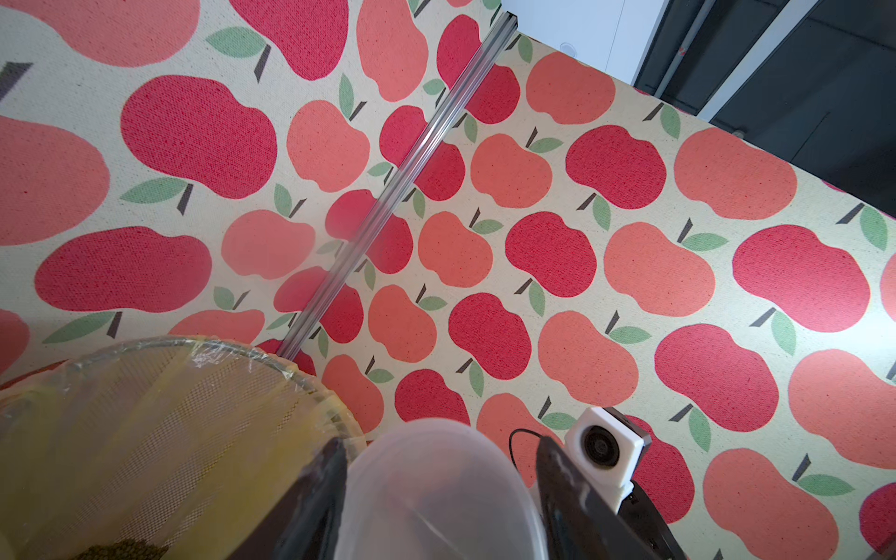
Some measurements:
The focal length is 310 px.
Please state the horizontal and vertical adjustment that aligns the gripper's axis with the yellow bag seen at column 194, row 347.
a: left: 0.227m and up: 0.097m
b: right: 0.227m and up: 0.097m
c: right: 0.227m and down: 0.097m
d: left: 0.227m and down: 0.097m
d
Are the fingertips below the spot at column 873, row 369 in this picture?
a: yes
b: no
a
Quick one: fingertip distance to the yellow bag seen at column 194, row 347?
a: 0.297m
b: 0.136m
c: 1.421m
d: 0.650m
a
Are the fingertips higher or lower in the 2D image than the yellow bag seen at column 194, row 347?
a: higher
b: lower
b
